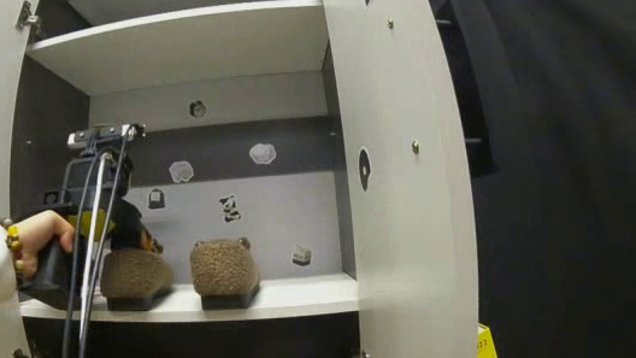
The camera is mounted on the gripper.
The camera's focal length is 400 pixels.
The range offset of the point at (535, 239) beyond the point at (68, 124) is 245 mm.
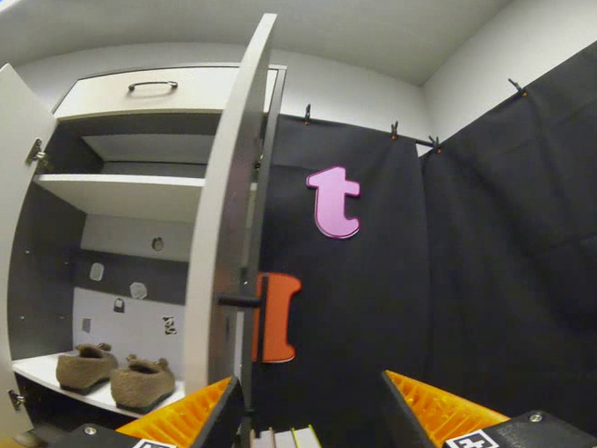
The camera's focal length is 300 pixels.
The range offset of the point at (131, 151) beyond the shoes @ (120, 378) is 318 mm.
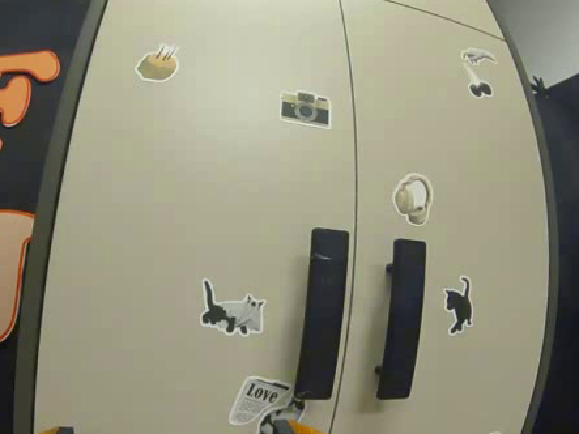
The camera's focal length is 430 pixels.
The range offset of the point at (505, 88) beyond the point at (102, 292) is 165 mm.
